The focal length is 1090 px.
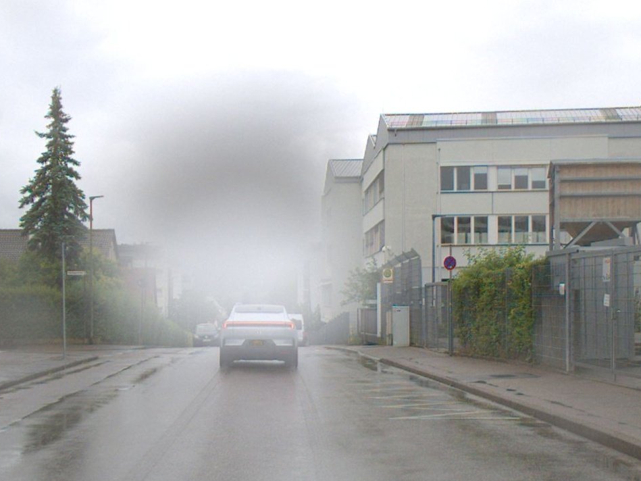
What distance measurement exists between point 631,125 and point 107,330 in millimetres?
38648

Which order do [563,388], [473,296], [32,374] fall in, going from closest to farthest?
[563,388]
[32,374]
[473,296]

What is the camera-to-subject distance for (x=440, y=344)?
36.2 meters

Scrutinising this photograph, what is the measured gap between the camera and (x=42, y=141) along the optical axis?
164 feet

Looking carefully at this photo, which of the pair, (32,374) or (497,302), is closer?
(32,374)

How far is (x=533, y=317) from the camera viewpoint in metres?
23.9

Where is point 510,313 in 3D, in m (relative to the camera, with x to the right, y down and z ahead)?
(4.56, 1.68, 26.15)

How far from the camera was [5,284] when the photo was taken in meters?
46.7

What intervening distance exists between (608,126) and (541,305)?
1996 inches

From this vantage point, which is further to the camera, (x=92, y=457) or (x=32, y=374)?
(x=32, y=374)

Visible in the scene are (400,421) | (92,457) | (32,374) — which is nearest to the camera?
(92,457)

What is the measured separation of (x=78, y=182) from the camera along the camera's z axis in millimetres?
50479

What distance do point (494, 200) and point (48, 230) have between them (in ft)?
109

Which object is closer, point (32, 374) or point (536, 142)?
point (32, 374)

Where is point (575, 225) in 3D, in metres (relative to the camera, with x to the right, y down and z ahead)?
(6.92, -0.37, 29.65)

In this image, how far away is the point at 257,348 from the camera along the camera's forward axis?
26.0 m

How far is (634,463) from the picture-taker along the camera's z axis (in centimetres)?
1051

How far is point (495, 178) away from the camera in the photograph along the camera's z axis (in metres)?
72.6

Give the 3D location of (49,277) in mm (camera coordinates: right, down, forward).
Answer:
(-11801, 1565, 47407)

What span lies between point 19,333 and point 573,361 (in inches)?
1166

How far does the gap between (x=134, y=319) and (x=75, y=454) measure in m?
48.0

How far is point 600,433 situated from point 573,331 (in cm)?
940

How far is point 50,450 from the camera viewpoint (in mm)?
11352
